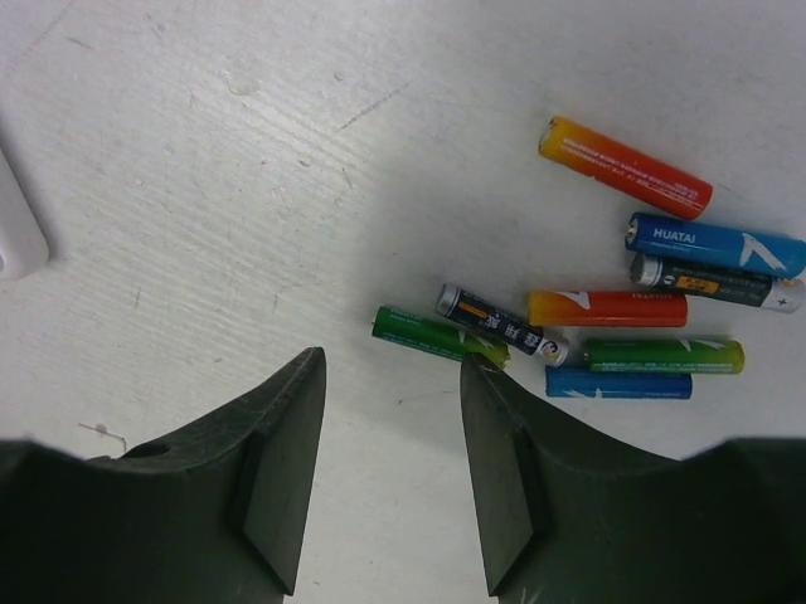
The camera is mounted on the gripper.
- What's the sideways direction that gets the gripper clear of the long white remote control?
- Right
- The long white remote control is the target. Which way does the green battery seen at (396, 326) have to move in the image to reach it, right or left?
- Left
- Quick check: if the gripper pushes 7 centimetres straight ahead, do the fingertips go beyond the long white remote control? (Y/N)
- Y
